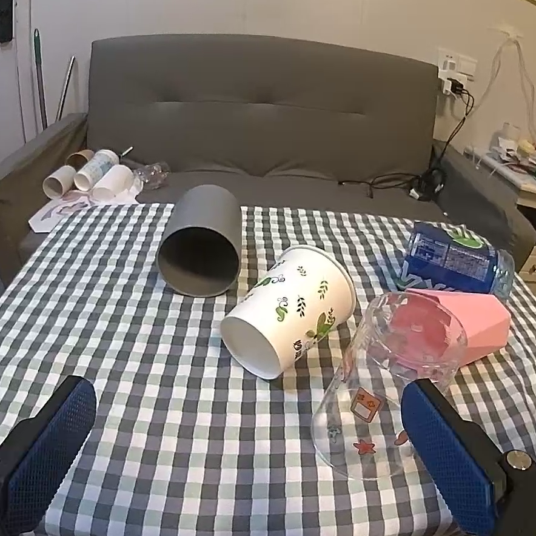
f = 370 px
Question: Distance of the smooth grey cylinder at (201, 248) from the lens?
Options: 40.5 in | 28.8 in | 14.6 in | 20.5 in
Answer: 14.6 in

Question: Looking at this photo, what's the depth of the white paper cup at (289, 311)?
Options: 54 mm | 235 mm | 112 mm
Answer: 235 mm

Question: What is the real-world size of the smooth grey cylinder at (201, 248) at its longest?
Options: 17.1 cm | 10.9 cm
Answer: 10.9 cm

